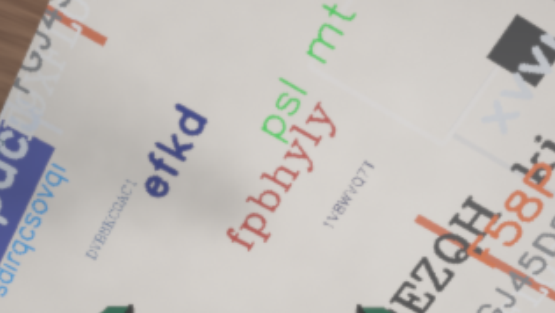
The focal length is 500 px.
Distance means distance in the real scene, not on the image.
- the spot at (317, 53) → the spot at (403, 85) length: 3.0cm
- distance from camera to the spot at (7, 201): 17.2cm
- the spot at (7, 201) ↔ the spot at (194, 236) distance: 6.9cm
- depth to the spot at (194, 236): 17.9cm
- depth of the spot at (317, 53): 16.5cm
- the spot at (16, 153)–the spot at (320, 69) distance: 10.9cm
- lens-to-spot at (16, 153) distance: 16.7cm
